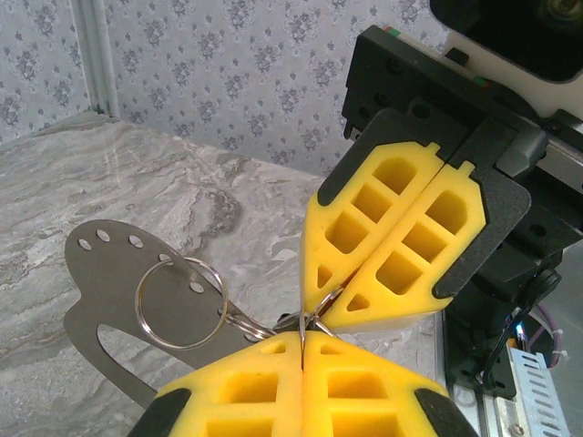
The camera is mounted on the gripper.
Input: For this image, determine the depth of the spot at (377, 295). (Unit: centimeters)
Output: 10.3
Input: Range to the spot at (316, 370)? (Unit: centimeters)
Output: 7.0
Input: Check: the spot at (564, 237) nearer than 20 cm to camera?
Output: Yep.
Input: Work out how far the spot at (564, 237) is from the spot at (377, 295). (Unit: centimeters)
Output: 7.8
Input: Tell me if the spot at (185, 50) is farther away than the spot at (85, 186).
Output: Yep.
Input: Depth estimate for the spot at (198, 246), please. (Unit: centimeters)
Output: 47.1
